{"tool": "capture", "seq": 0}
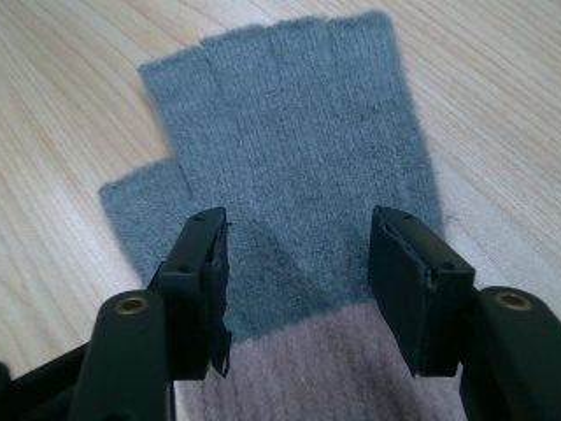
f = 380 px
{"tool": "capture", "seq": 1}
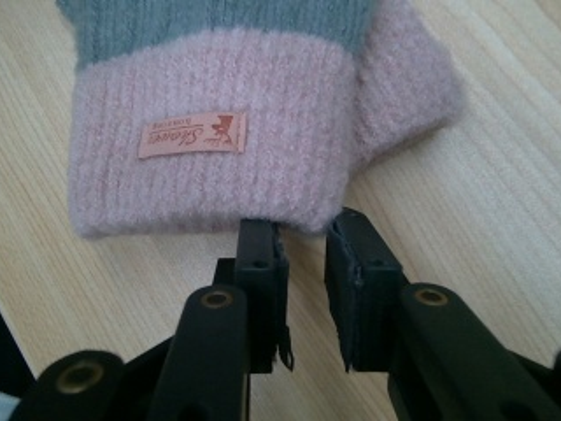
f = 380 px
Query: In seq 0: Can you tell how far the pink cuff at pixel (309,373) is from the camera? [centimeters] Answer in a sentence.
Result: The depth at the pink cuff at pixel (309,373) is 11.8 cm.
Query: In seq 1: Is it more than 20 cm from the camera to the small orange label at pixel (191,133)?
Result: no
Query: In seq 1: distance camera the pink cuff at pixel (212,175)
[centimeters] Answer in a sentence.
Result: By my estimate, the pink cuff at pixel (212,175) is 9.7 cm from the camera.
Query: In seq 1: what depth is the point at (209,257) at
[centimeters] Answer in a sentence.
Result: The photo places the point at (209,257) at a depth of 13.0 cm.
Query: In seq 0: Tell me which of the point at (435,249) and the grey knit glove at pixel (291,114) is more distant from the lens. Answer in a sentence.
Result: Of the pair the point at (435,249) and the grey knit glove at pixel (291,114), the one farther out is the grey knit glove at pixel (291,114).
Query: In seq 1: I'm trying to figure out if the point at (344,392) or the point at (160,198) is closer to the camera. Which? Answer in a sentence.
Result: Between the point at (344,392) and the point at (160,198), the one closer to the camera is the point at (160,198).
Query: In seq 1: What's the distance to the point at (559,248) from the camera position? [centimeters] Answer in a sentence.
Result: Relative to the camera, the point at (559,248) sits at a depth of 11.9 cm.
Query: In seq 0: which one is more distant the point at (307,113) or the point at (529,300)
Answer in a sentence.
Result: Between the point at (307,113) and the point at (529,300), the more distant from the lens is the point at (307,113).
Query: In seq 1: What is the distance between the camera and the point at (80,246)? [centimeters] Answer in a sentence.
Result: By my estimate, the point at (80,246) is 13.6 cm from the camera.
